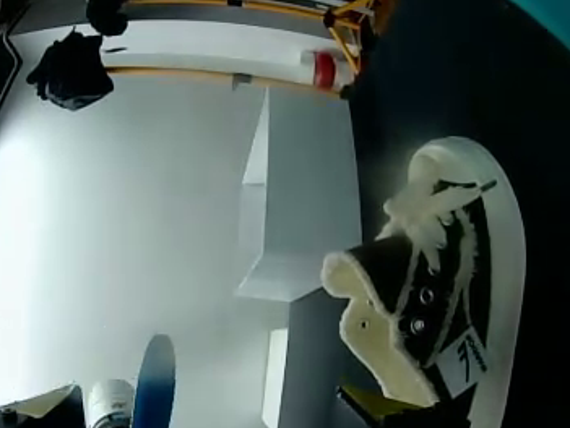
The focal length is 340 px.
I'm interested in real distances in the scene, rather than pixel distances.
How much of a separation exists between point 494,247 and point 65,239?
1.821 meters

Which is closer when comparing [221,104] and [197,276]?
[197,276]

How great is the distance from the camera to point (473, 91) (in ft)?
0.862

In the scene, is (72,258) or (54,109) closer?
(72,258)

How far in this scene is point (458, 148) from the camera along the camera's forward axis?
23.3cm

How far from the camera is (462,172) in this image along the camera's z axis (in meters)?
0.217

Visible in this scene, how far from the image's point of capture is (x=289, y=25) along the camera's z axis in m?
1.970

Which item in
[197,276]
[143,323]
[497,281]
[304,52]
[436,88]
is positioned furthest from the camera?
[304,52]

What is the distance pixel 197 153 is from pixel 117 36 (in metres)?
1.028

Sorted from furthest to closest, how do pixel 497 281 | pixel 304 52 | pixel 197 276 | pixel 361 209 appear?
pixel 304 52
pixel 197 276
pixel 361 209
pixel 497 281

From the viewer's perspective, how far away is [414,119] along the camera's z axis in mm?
366

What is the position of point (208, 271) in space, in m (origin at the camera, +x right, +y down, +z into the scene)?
(-0.372, 0.280, 1.628)

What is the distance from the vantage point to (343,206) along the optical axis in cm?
48.8

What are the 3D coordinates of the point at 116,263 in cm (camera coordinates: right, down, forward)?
(-82.7, 23.0, 152.7)

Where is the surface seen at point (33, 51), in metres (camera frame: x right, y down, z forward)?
(-1.720, -1.327, 1.816)

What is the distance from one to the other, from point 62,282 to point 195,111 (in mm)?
1226

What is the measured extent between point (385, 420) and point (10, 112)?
2.577 meters

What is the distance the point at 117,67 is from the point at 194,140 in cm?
64.2

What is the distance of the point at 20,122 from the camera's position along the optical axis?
66.62 inches

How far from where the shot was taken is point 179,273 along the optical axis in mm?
1588

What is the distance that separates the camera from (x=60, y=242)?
4.902 ft

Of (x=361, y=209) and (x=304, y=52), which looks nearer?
(x=361, y=209)

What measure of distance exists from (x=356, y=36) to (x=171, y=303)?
1.945 m
